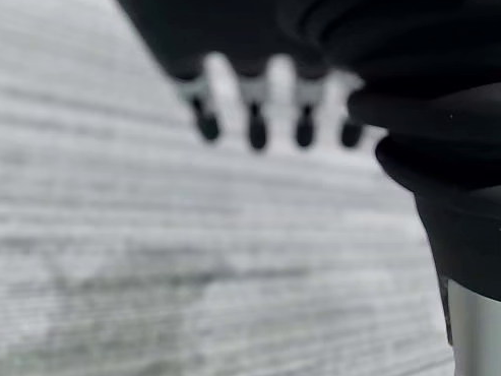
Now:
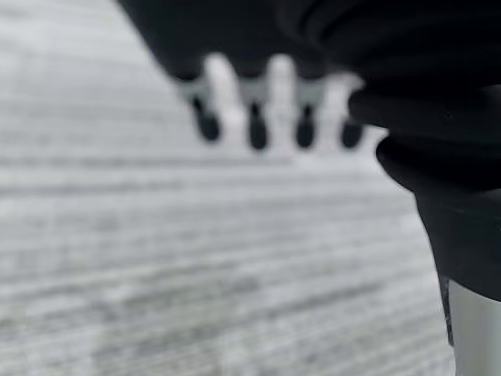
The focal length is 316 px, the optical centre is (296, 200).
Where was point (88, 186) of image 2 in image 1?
[3, 115]
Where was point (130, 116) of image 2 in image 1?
[73, 55]
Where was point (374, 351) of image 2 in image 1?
[279, 334]
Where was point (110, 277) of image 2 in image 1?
[0, 212]
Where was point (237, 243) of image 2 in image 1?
[157, 204]
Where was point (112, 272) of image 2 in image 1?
[4, 207]
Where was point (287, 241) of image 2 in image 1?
[214, 212]
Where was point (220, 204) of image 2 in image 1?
[149, 162]
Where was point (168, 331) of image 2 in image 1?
[51, 278]
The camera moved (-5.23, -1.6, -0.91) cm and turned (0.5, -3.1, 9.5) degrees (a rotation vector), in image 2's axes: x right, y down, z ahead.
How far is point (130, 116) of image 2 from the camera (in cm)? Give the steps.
Match in image 1: (73, 55)
Lens distortion: small
With the camera's turn undone = (73, 55) rotated by (-0.5, 3.1, -9.5) degrees = (79, 99)
Parallax in x = 79 - 130 = -51 px
Pixels from centre = 79 - 296 = -217 px
Depth = (focal length * move right - pixels from centre * move ahead) / parallax = (316 * (-5.23) - (-217) * (-0.91)) / (-51) = (-1652.68 - 197.47) / (-51) = -1850.15 / (-51) = 36.3 cm
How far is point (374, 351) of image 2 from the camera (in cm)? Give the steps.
Match in image 1: (279, 334)
Lens distortion: small
With the camera's turn undone = (279, 334) rotated by (-0.5, 3.1, -9.5) degrees = (319, 337)
Parallax in x = 319 - 374 = -55 px
Pixels from centre = 319 - 296 = 23 px
Depth = (focal length * move right - pixels from centre * move ahead) / parallax = (316 * (-5.23) - 23 * (-0.91)) / (-55) = (-1652.68 - (-20.93)) / (-55) = -1631.75 / (-55) = 29.7 cm
